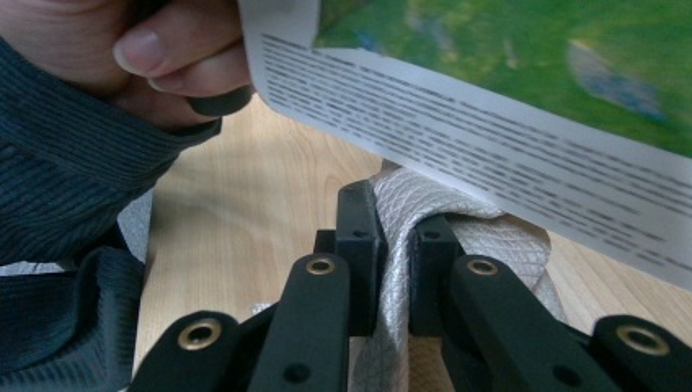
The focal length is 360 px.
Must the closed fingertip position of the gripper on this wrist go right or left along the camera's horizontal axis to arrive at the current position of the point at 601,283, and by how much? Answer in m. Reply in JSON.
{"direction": "right", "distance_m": 0.125}

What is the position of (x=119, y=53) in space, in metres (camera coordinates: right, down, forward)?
(-0.056, -0.035, 0.087)

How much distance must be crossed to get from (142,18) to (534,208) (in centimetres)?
10.5

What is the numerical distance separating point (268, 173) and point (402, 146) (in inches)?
7.18

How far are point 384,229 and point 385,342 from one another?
2.6 centimetres

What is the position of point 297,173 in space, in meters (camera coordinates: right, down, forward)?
(-0.034, -0.015, 0.254)

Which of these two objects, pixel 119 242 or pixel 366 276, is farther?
pixel 119 242

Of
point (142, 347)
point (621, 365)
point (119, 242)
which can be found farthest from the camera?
point (119, 242)

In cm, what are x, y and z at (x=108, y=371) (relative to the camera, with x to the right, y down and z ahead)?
(-12.5, 9.3, 18.5)

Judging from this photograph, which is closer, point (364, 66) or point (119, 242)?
point (364, 66)

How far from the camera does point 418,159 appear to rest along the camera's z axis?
89mm

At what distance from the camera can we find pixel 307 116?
0.098 m

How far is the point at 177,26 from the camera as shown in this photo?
84 mm

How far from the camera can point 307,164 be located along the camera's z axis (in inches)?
10.22

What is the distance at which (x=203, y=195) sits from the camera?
0.817ft

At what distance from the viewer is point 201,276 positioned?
0.208 metres

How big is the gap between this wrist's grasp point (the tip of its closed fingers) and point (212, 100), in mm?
63

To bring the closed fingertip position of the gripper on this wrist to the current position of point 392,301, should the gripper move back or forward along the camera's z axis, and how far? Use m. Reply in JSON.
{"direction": "back", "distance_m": 0.032}

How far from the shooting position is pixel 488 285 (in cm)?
6.6

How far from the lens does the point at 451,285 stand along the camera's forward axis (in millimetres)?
72

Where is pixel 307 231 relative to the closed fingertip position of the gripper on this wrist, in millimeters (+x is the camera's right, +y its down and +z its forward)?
(-32, 16, 109)

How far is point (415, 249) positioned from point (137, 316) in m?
0.186

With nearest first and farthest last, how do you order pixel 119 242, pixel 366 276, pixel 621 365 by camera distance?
pixel 621 365
pixel 366 276
pixel 119 242

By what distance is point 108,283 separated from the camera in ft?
0.635

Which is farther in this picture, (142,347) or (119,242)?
(119,242)

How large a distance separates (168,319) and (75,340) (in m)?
0.071

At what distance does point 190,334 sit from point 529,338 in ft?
0.176
